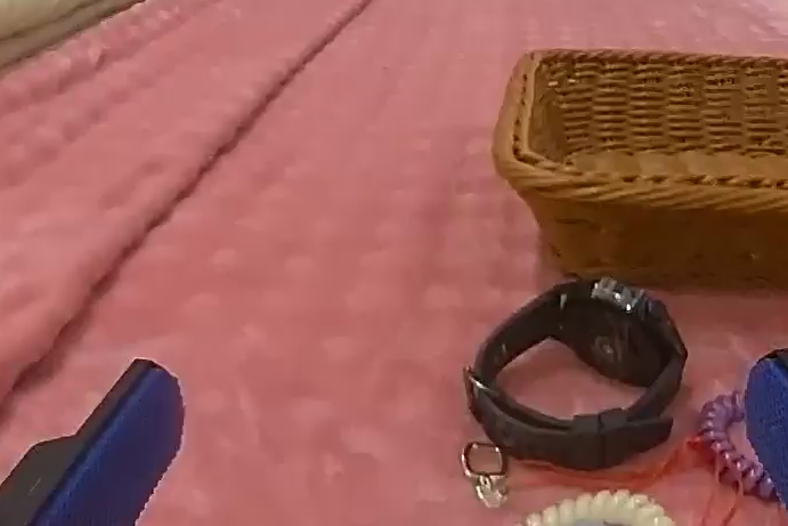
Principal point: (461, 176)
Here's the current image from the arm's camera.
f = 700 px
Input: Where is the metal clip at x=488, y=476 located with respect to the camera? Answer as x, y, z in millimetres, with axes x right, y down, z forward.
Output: 7, 95, 202
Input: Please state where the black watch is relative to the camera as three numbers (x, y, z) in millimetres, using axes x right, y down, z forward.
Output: 53, 55, 227
